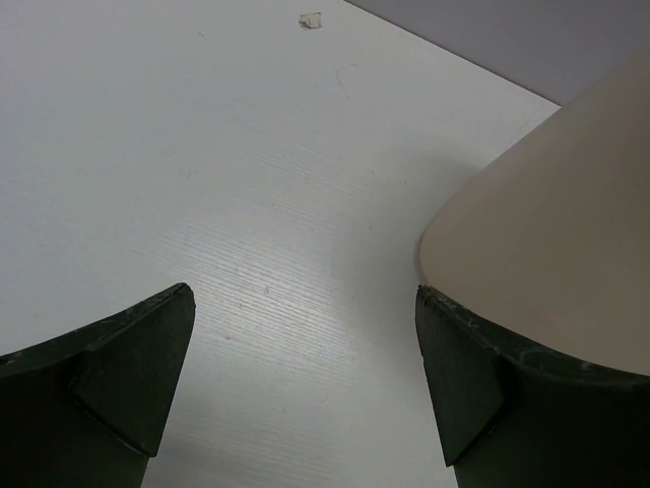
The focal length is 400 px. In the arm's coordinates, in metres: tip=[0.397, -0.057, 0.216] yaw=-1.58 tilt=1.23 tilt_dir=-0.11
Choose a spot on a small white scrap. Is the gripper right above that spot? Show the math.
Small white scrap: at (310, 20)
Spot straight below the gripper: (243, 341)
Gap right in the image: about 0.048 m
Gap up in the image: about 0.348 m
Image right, in the arm's axes = (cos(yaw), sin(yaw)) = (cos(-1.58), sin(-1.58)) = (-0.009, -1.000)
Image up, in the arm's axes = (-sin(yaw), cos(yaw)) = (1.000, -0.009)
Move = gap right * image right + gap up * image up = 0.048 * (-0.009, -1.000) + 0.348 * (1.000, -0.009) = (0.348, -0.051) m
Target = tip + move = (0.397, -0.057) + (0.348, -0.051) = (0.745, -0.108) m
Distance to move = sqrt(0.348^2 + (-0.051)^2) = 0.352 m
Lined up (within 0.02 m)? 0.352 >= 0.02, so no
